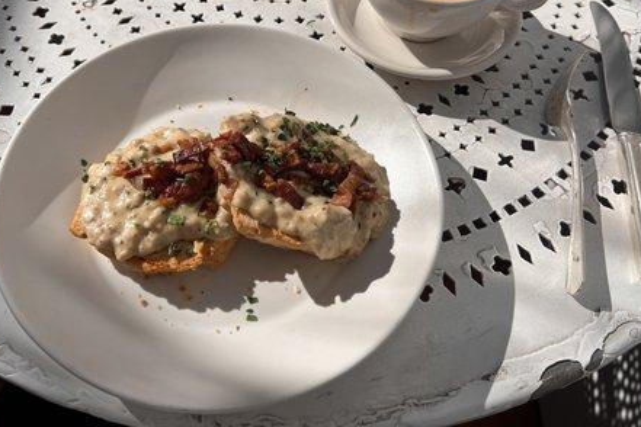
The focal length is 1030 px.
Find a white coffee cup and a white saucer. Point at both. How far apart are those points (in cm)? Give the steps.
White coffee cup: at (442, 10), depth ~ 66.9 cm
White saucer: at (413, 53), depth ~ 71.1 cm
Offset across the image ~ 2.7 cm
Depth offset = 71.1 - 66.9 = 4.2 cm
Straight-line distance = sqrt(offset across the image**2 + depth offset**2) = sqrt(2.7**2 + 4.2**2) = 5.0 cm
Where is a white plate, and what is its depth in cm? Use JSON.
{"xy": [215, 308], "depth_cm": 59.7}
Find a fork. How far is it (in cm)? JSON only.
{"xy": [569, 131], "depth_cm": 67.5}
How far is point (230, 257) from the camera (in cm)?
61.9
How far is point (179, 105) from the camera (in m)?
0.676
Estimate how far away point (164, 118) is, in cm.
67.1
